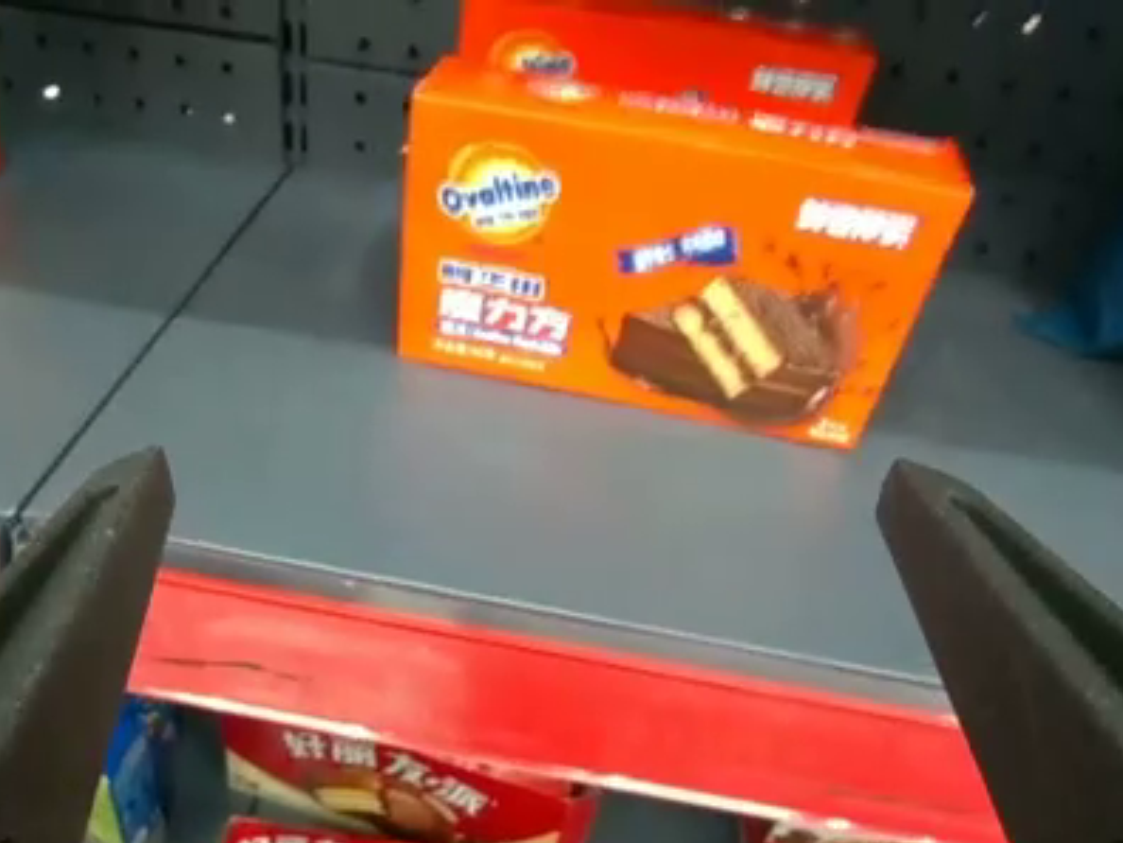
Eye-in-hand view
> Keeping the orange box seen at x=676, y=251 where it is, which way must the grey shelf board seen at x=418, y=486 be moved to reach it, right or left? Answer in JSON.
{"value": "right"}
> Would the orange box seen at x=676, y=251 be narrow enough for fingers opened to 5 centimetres? Answer in JSON.
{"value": false}
> Picture-wise, is the orange box seen at x=676, y=251 up or down from the grey shelf board seen at x=418, y=486? Answer in JSON.
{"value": "up"}
